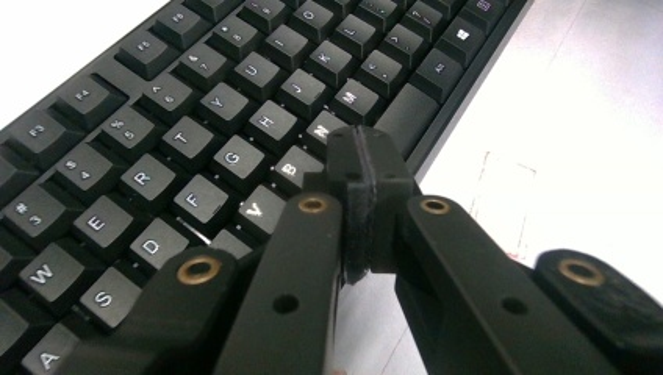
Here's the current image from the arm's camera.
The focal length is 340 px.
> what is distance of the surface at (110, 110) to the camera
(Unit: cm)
12.3 cm
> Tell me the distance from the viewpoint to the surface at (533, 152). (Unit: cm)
15.3 cm
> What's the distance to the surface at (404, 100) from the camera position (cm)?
13.4 cm
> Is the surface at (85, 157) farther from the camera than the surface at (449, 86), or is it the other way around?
the surface at (449, 86)
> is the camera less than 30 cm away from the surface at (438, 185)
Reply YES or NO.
YES
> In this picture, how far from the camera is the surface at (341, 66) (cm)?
13.5 cm
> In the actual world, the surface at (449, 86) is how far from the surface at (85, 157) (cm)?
13.8 cm
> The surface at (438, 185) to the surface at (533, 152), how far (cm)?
5.0 cm
